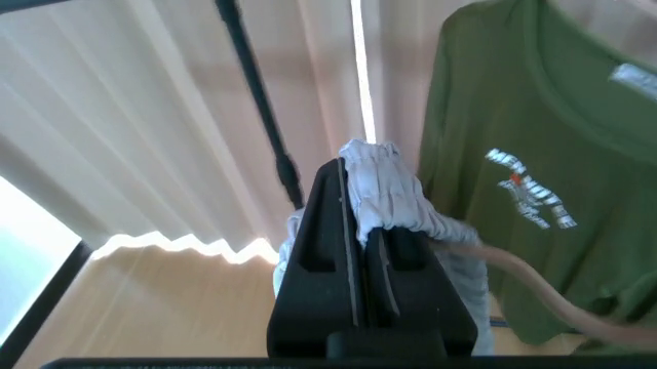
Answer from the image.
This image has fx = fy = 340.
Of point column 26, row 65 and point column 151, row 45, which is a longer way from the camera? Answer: point column 26, row 65
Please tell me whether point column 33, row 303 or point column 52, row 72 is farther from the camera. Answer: point column 33, row 303
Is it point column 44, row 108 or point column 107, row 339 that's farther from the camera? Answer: point column 107, row 339
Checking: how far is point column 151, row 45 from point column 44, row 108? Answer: 417 millimetres
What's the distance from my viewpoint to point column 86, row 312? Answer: 1290 millimetres
